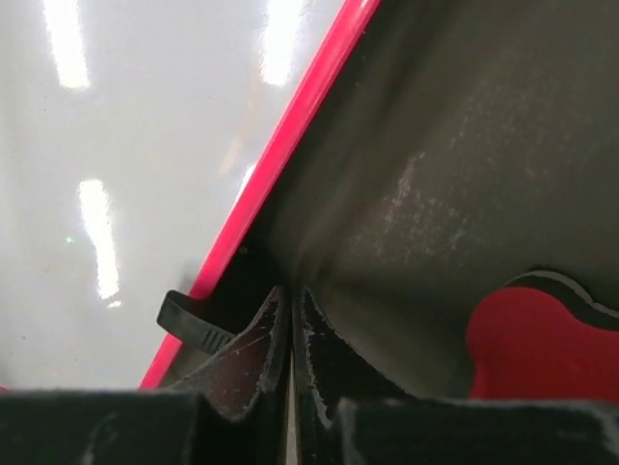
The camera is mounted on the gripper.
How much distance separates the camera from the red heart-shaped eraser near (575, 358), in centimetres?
It's about 9.2 centimetres away.

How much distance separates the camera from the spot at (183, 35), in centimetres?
It's about 11.7 centimetres away.

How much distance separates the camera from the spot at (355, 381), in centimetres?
It's about 8.2 centimetres away.

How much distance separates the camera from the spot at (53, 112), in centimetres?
It's about 14.0 centimetres away.

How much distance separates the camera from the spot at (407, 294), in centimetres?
It's about 13.8 centimetres away.

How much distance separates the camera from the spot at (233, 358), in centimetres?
It's about 9.1 centimetres away.

